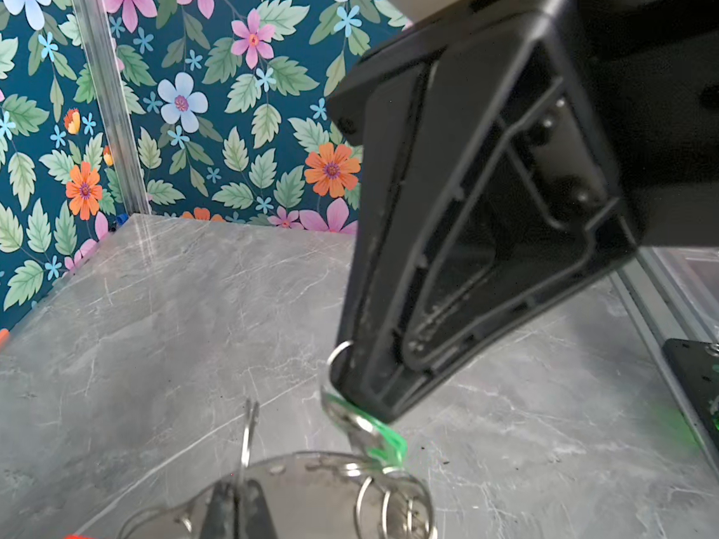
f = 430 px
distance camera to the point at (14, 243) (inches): 18.5
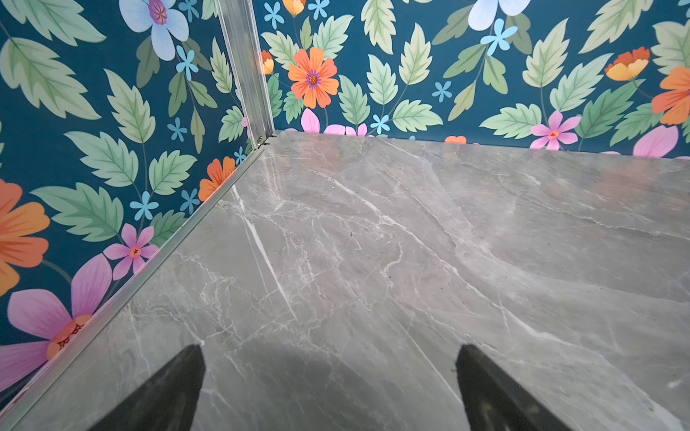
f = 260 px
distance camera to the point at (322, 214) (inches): 11.6
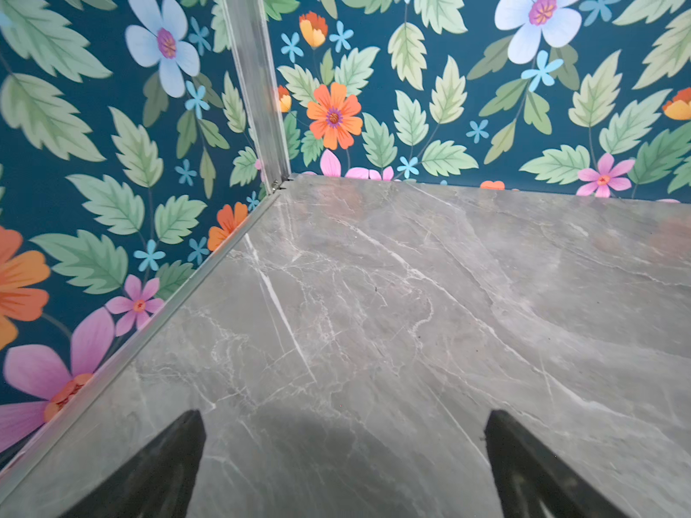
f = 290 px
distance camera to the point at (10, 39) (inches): 8.0
